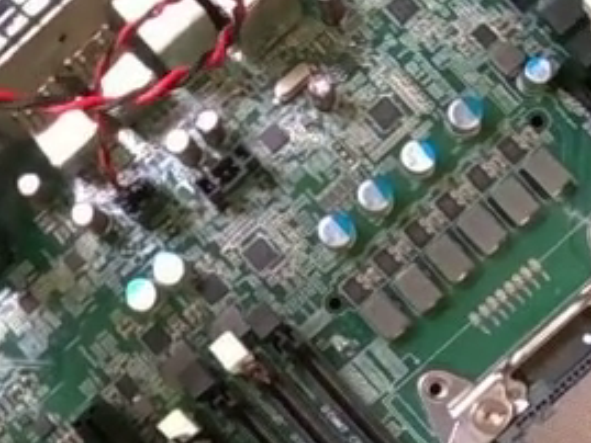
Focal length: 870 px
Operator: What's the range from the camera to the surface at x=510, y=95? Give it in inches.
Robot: roughly 8.5 inches
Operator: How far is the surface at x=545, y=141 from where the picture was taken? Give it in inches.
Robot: roughly 8.4 inches
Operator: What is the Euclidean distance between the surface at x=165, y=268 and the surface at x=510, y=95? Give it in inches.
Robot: roughly 3.7 inches
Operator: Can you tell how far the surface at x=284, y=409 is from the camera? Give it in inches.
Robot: roughly 8.1 inches
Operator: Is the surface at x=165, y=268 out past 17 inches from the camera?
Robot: no
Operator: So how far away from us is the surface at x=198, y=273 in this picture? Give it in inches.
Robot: roughly 8.6 inches
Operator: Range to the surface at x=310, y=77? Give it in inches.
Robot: roughly 8.3 inches
